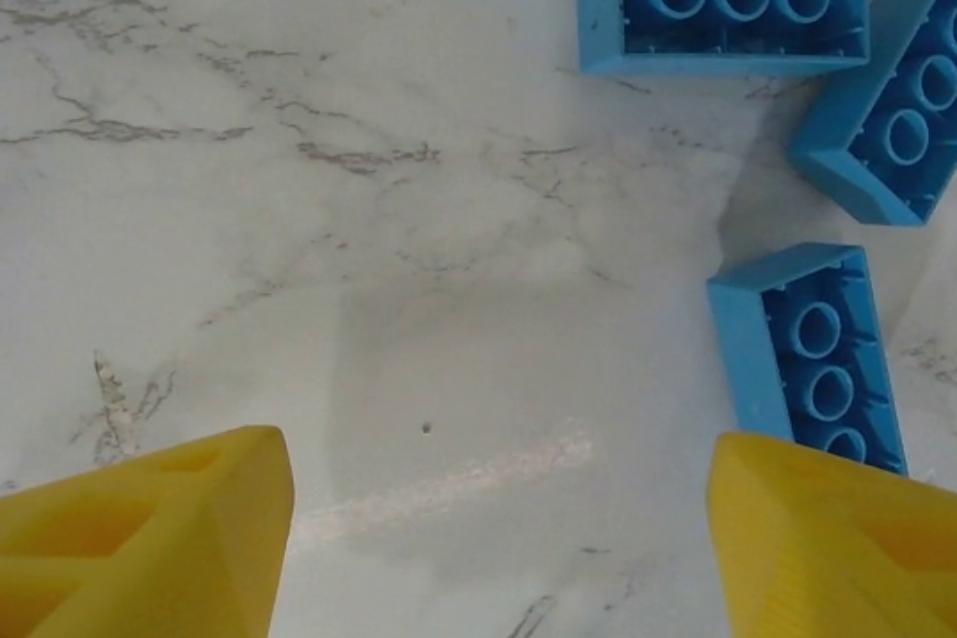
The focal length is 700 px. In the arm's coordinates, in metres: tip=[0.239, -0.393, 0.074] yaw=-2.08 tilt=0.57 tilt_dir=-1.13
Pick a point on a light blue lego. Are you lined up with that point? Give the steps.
Light blue lego: at (890, 128)
Where the gripper would land: (406, 367)
Gap right in the picture ≈ 0.109 m
Gap up in the picture ≈ 0.054 m
Picture right, in the arm's axes = (cos(yaw), sin(yaw)) = (cos(-2.08), sin(-2.08)) = (-0.487, -0.873)
Picture up, in the arm's axes = (-sin(yaw), cos(yaw)) = (0.873, -0.487)
Move = gap right × picture right + gap up × picture up = 0.109 × (-0.487, -0.873) + 0.054 × (0.873, -0.487) = (-0.006, -0.121) m
Goal = tip + move = (0.239, -0.393) + (-0.006, -0.121) = (0.233, -0.514) m
Distance to move = √((-0.006)² + (-0.121)²) = 0.121 m
Lined up (within 0.02 m)? 0.121 ≥ 0.02, so no
